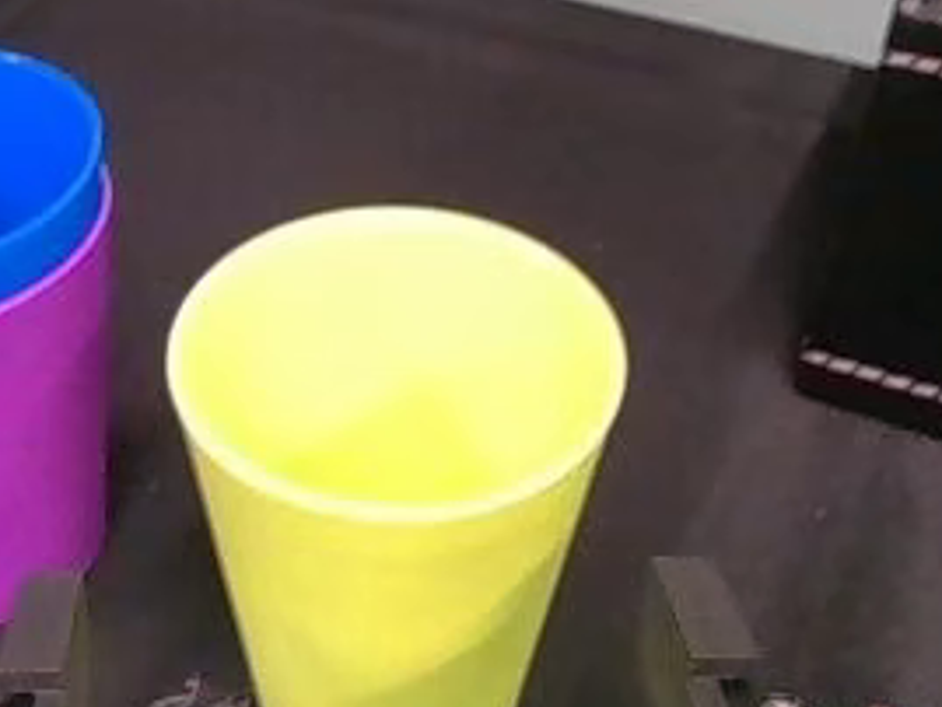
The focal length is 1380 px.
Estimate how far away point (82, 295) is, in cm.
22.0
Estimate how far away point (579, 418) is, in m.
0.197
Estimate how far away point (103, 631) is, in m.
0.253
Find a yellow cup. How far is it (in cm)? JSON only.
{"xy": [393, 376], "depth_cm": 23.3}
